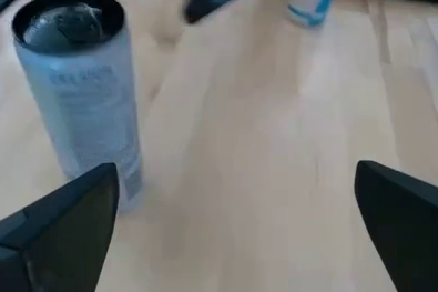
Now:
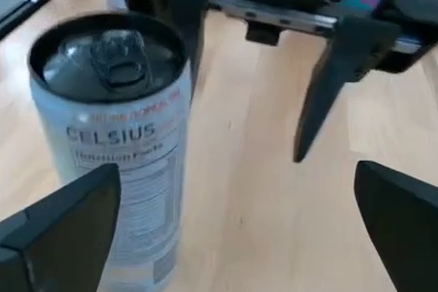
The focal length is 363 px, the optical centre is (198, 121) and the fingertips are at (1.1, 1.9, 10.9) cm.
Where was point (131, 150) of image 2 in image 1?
[95, 88]
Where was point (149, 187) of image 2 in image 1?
[112, 115]
